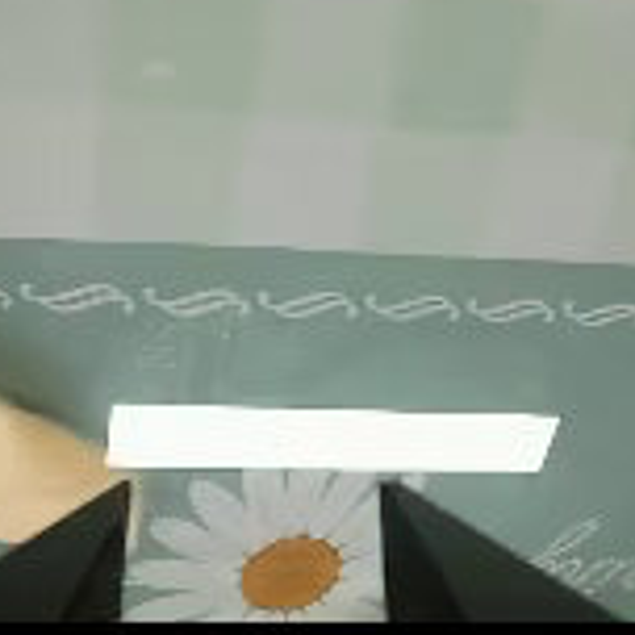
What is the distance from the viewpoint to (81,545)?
156 mm

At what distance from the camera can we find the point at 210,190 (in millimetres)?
279

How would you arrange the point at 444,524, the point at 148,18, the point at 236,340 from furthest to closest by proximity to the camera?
the point at 236,340 > the point at 148,18 > the point at 444,524

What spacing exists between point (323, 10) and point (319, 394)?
12.7 centimetres

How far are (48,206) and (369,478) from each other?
155 mm

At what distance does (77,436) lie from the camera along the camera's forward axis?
0.31 m

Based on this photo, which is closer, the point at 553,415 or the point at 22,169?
the point at 22,169

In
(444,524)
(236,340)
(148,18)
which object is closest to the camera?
(444,524)

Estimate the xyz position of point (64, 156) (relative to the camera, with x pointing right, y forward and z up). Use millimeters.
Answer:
(-70, 262, 45)

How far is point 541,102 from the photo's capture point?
0.30m

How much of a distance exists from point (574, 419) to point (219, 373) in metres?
0.14

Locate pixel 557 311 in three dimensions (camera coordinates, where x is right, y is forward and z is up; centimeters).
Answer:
(8.3, 33.9, 0.2)

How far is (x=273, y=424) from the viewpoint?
326mm

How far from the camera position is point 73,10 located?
0.799ft

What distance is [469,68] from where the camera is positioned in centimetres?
28.4

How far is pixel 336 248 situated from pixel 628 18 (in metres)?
0.11

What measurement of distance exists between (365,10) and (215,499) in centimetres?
17.1

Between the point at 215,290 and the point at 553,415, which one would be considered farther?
the point at 553,415

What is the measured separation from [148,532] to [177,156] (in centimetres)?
13.8

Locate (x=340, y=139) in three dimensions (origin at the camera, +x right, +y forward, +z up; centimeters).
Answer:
(0.7, 28.3, 5.2)

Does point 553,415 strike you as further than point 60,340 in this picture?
Yes

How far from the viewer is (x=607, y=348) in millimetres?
355

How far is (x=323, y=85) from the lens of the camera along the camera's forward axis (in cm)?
27.4
